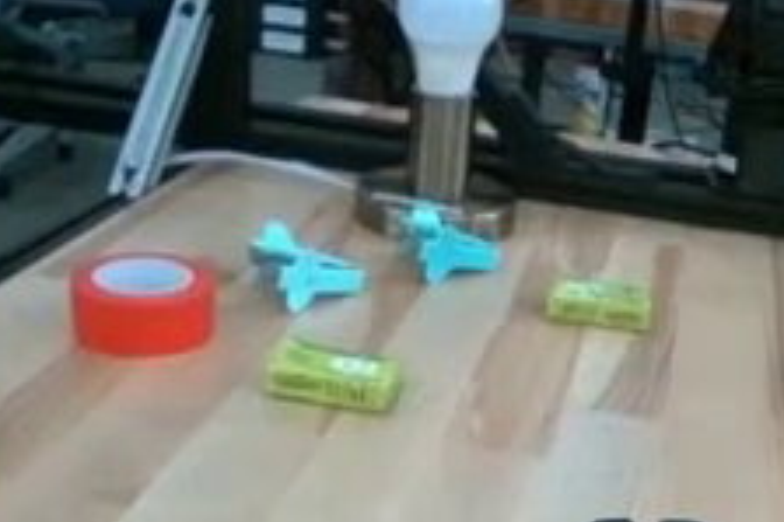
Is the red tape roll more than 1.4 in in width? yes
Can you tell how far the red tape roll is from the camera (inches)? 19.0 in
